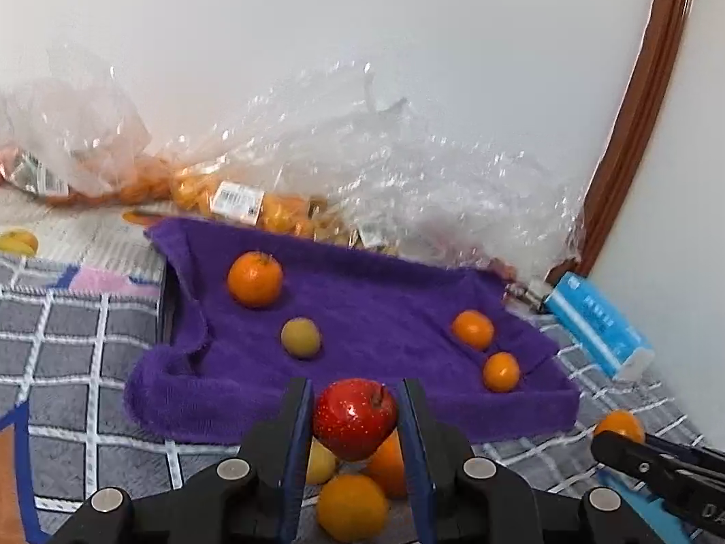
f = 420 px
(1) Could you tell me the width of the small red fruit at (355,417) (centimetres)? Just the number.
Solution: 2.1
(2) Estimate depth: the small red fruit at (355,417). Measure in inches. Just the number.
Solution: 4.1
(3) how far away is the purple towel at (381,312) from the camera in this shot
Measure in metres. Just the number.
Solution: 0.384
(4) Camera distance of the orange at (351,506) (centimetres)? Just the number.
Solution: 16.9
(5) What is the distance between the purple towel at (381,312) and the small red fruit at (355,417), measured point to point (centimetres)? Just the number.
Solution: 28.0
